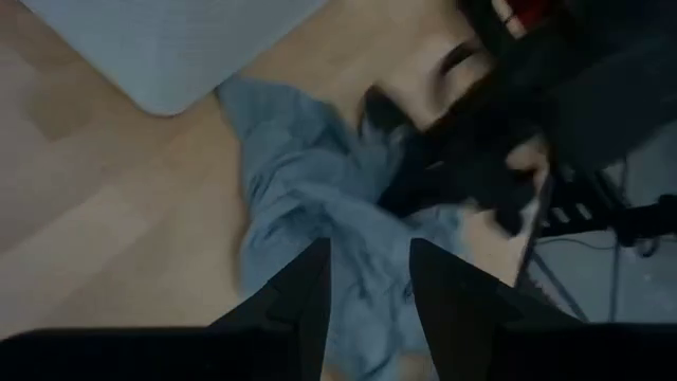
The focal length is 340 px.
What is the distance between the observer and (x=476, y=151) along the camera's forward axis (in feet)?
0.836

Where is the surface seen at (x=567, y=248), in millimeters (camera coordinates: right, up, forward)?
(1537, -367, 2303)

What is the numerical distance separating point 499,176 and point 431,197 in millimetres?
67

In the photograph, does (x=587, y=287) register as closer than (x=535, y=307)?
No

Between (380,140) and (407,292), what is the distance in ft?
0.512

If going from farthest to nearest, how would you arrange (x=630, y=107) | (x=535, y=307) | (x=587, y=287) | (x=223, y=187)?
(x=587, y=287)
(x=223, y=187)
(x=630, y=107)
(x=535, y=307)

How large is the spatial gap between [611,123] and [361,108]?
0.848 ft

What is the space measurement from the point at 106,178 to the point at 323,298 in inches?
9.30

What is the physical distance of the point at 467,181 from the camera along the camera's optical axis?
243mm

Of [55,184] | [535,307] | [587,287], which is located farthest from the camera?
[587,287]

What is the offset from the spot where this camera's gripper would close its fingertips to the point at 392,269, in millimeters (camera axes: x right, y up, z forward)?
(38, -50, 205)

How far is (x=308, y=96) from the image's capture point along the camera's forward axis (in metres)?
0.359

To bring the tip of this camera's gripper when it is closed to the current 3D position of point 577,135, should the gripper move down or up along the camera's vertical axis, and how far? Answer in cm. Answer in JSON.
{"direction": "up", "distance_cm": 5.3}

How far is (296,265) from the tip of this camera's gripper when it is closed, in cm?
3.3

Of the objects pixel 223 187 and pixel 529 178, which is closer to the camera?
pixel 529 178

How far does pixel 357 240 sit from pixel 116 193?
0.191 metres

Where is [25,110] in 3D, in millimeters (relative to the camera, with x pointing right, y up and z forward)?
(-215, 57, 232)

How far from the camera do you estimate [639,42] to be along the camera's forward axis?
0.178 m

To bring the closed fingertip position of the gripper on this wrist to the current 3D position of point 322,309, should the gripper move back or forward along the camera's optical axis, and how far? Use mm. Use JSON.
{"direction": "back", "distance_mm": 25}

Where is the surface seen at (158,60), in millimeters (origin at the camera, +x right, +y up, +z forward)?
(-108, 79, 201)

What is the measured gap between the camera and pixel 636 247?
2.520ft

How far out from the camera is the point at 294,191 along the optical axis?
0.295 m

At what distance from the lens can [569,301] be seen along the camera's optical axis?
214.9cm

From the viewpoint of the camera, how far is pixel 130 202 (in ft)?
0.829

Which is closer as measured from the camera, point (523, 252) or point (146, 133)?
point (146, 133)

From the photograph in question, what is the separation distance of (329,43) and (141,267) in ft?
1.012

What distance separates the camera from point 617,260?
267.6 cm
